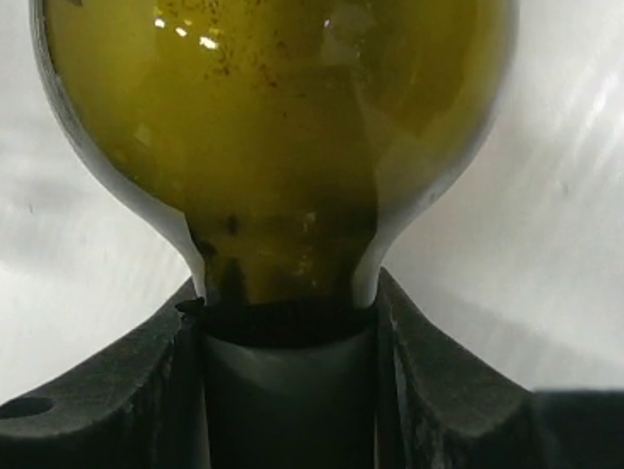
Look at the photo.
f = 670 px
Measured from the camera, the spot at (167,144) is 8.6 centimeters away.
Measured from the camera, the spot at (273,7) is 7.7 centimeters away.
Measured from the camera, the spot at (367,224) is 9.3 centimeters away.
Measured from the camera, the spot at (285,275) is 9.4 centimeters away.
Measured from the camera, the spot at (220,36) is 7.9 centimeters away.
Measured from the camera, the spot at (69,217) is 18.0 centimeters away.
